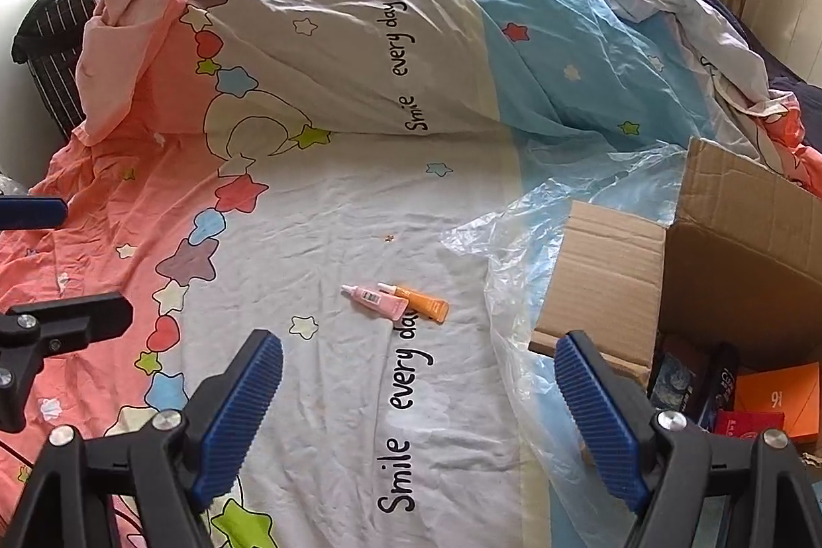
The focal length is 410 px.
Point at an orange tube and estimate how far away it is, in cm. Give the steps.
Pixel: (422, 304)
Opposite edges: (391, 285), (446, 314)
Size in pixels = √((446 - 391)² + (314 - 285)²) = 62 px
Physical size ≈ 6.4 cm
Depth = focal length × physical size / size in pixels = 410 × 6.4 / 62 = 42.3 cm
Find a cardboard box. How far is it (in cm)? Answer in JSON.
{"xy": [754, 279], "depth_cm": 26.0}
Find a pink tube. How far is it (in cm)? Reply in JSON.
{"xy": [377, 301], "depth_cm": 40.3}
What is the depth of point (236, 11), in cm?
49.2
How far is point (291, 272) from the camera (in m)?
0.44
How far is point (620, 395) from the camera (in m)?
0.08
